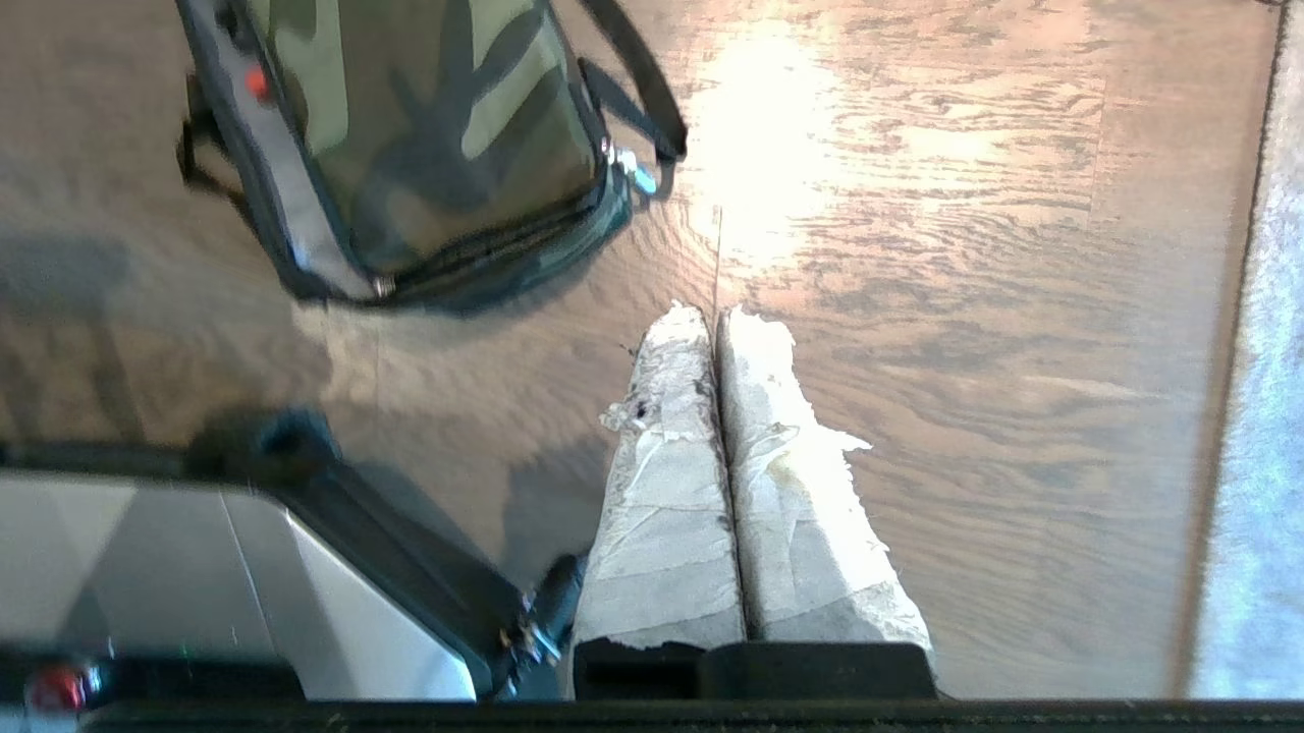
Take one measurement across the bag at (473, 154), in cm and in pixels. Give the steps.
Real span ≈ 44.7 cm
Edge pixels: (177, 154), (684, 154)
Apparent span = 684 − 177 = 507 px
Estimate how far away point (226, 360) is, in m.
0.596
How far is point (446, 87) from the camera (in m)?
0.402
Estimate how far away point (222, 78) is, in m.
0.420
